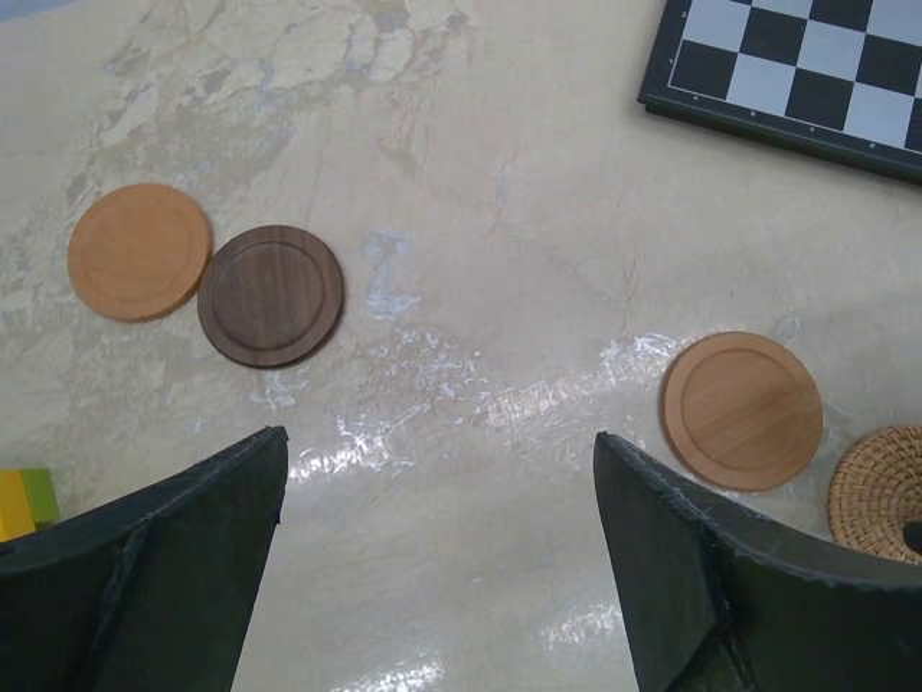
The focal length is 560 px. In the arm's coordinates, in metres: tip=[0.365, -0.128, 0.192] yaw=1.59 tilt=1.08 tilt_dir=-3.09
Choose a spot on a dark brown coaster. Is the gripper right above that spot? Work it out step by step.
Dark brown coaster: pixel (270, 294)
Where the gripper would land: (470, 467)
Gap right in the picture: about -0.120 m
Gap up in the picture: about 0.101 m
Picture right, in the arm's axes = (cos(yaw), sin(yaw)) = (cos(1.59), sin(1.59)) = (-0.019, 1.000)
Picture up, in the arm's axes = (-sin(yaw), cos(yaw)) = (-1.000, -0.019)
Move = gap right * picture right + gap up * picture up = -0.120 * (-0.019, 1.000) + 0.101 * (-1.000, -0.019) = (-0.099, -0.122) m
Goal = tip + move = (0.365, -0.128) + (-0.099, -0.122) = (0.266, -0.250) m
Length of the move = sqrt((-0.099)^2 + (-0.122)^2) = 0.157 m
Lined up (within 0.02 m)? 0.157 >= 0.02, so no
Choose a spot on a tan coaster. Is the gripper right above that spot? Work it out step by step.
Tan coaster: pixel (741, 400)
Where the gripper would land: (470, 467)
Gap right in the picture: about 0.154 m
Gap up in the picture: about 0.036 m
Picture right, in the arm's axes = (cos(yaw), sin(yaw)) = (cos(1.59), sin(1.59)) = (-0.019, 1.000)
Picture up, in the arm's axes = (-sin(yaw), cos(yaw)) = (-1.000, -0.019)
Move = gap right * picture right + gap up * picture up = 0.154 * (-0.019, 1.000) + 0.036 * (-1.000, -0.019) = (-0.039, 0.153) m
Goal = tip + move = (0.365, -0.128) + (-0.039, 0.153) = (0.326, 0.025) m
Length of the move = sqrt((-0.039)^2 + 0.153^2) = 0.158 m
Lined up (within 0.02 m)? 0.158 >= 0.02, so no
